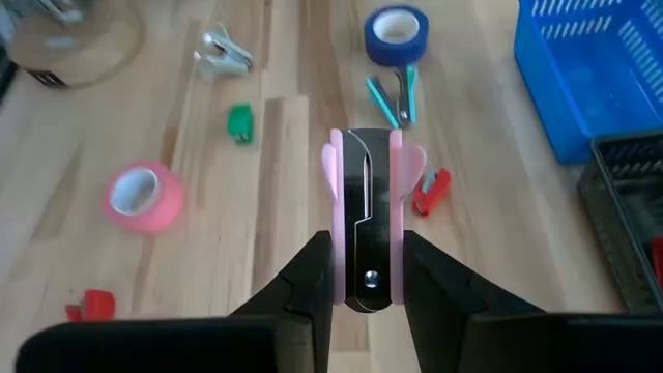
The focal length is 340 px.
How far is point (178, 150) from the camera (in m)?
0.326
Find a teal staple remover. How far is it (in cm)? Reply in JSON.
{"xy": [399, 109], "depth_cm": 29.8}
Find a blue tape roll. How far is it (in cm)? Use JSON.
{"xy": [397, 24], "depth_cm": 33.0}
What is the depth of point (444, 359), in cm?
6.8
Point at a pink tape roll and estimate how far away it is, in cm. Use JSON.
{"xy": [130, 202], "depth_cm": 29.5}
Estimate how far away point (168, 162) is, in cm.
32.2
